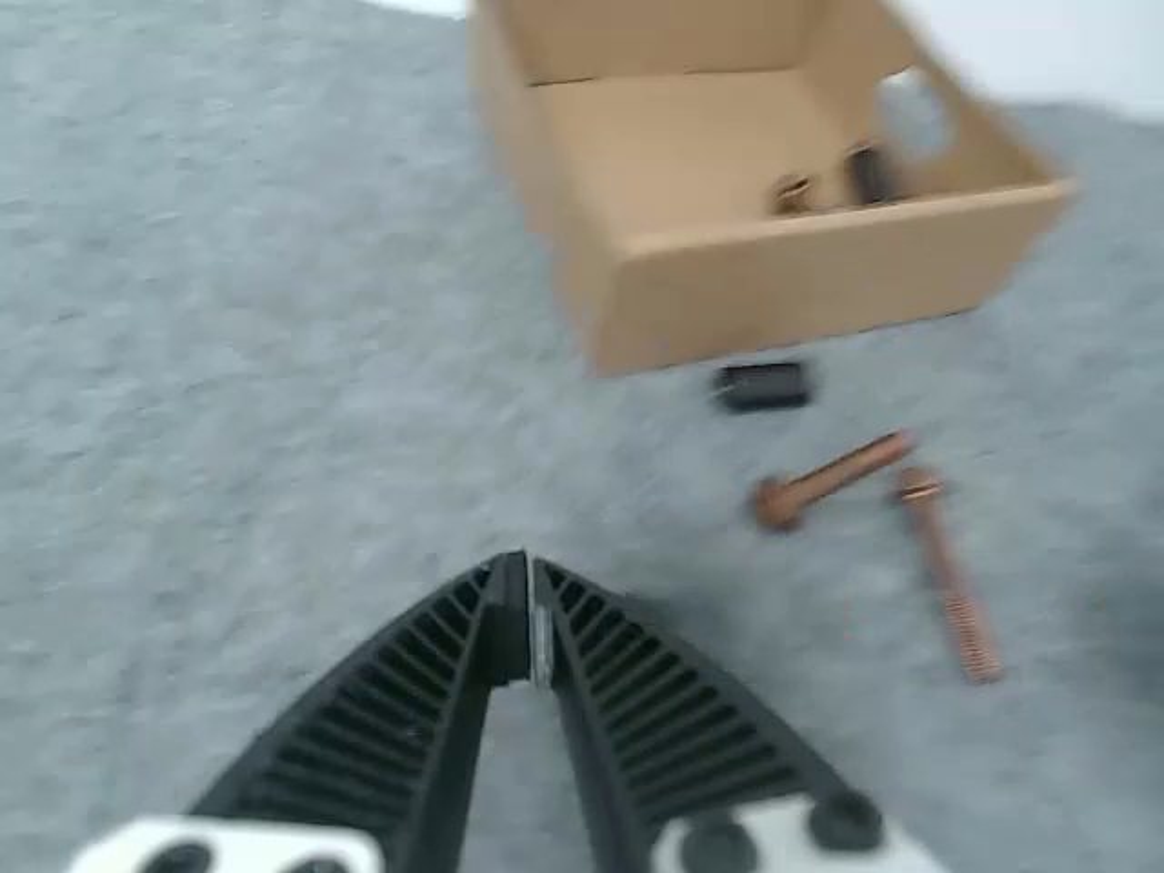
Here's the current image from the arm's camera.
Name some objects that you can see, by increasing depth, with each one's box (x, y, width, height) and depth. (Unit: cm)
1. copper bolt: [753, 433, 162, 96], 27.5 cm
2. copper bolt: [897, 467, 105, 217], 28.9 cm
3. black cylinder: [713, 362, 98, 51], 30.7 cm
4. copper bolt: [769, 175, 44, 40], 37.1 cm
5. black cylinder: [846, 144, 56, 62], 38.3 cm
6. cardboard box: [471, 0, 600, 375], 39.3 cm

